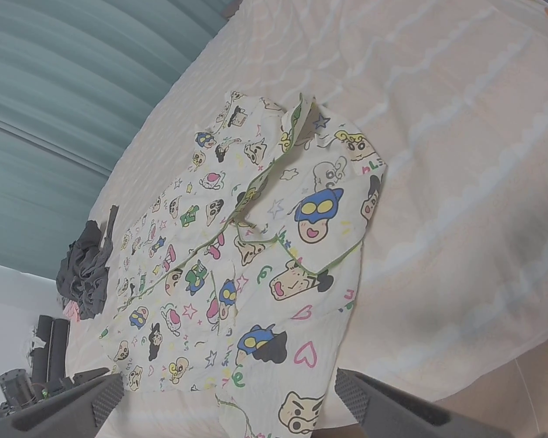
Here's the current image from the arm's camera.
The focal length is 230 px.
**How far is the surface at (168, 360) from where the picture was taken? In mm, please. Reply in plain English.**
About 270 millimeters.

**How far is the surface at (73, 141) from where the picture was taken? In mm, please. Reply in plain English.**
About 1200 millimeters.

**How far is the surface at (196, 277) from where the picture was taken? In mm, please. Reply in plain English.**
About 315 millimeters.

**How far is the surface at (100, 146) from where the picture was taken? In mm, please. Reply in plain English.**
About 1330 millimeters.

